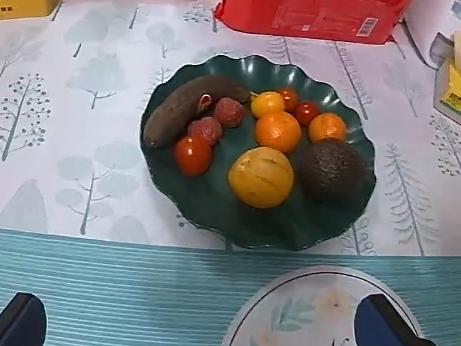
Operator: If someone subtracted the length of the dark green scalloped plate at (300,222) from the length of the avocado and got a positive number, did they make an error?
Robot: yes
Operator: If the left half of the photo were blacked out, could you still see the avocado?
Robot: yes
